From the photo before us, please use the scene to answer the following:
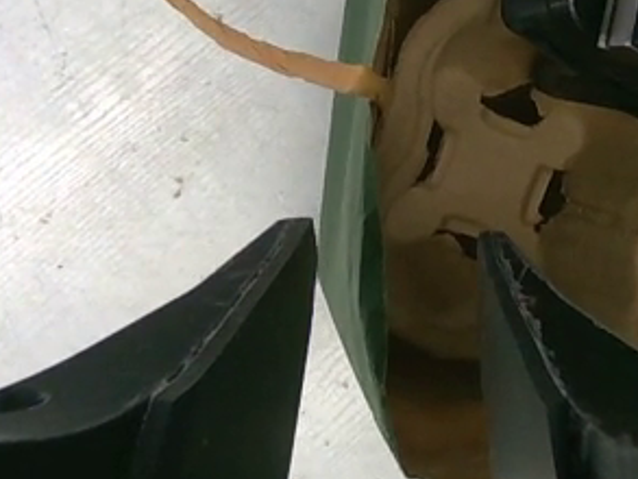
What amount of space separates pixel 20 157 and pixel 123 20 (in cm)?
7.8

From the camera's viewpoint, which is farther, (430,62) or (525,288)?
(430,62)

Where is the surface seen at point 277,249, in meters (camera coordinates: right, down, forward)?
(-0.006, 0.001, 0.128)

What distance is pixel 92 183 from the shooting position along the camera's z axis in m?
0.410

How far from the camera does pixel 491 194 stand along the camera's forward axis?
0.269 m

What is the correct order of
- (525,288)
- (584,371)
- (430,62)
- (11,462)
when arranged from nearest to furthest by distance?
(11,462) < (584,371) < (525,288) < (430,62)

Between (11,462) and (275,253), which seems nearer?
(11,462)

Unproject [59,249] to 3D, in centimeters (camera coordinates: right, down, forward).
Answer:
(-11.8, 0.3, 41.2)

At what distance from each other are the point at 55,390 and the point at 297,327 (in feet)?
0.202

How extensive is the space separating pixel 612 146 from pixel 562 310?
176 mm

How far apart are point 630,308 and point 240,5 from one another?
240 mm

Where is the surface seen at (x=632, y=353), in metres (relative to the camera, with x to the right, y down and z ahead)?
(0.033, 0.012, 0.089)

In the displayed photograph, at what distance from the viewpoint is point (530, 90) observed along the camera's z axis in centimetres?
26.0

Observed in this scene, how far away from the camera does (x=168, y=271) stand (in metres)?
0.417

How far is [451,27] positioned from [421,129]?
0.032 metres

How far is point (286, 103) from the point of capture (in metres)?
0.412

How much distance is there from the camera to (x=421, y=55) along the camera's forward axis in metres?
0.244

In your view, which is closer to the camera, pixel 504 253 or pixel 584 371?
pixel 584 371

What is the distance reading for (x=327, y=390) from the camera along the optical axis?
42.8 centimetres

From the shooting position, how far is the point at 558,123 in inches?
10.43

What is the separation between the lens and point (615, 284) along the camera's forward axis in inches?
10.18

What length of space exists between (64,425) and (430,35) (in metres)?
0.195

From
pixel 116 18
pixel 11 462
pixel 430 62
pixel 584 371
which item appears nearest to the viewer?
pixel 11 462
